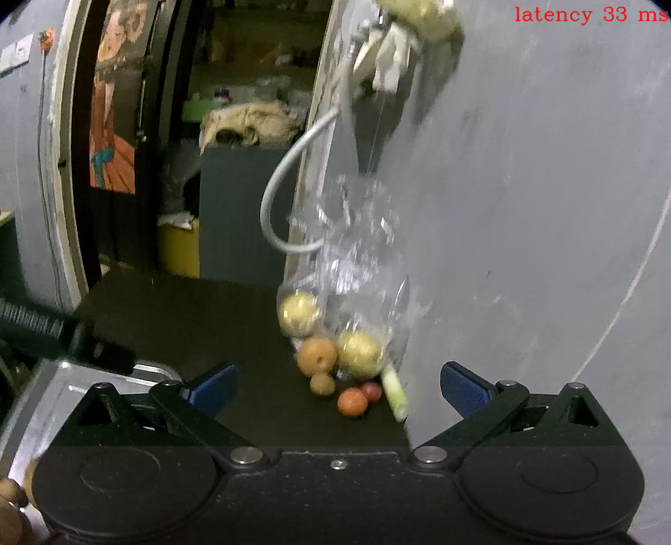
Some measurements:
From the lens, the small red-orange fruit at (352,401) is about 13 in away.
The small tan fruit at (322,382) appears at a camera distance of 13 in.
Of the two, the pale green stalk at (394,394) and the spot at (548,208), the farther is the pale green stalk at (394,394).
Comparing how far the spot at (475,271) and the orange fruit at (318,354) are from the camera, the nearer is the spot at (475,271).
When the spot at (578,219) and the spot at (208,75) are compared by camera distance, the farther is the spot at (208,75).
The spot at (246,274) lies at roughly 48 in from the camera.
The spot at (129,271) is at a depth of 18 in.
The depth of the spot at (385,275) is 14 in.
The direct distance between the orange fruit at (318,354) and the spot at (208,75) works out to 76 in.
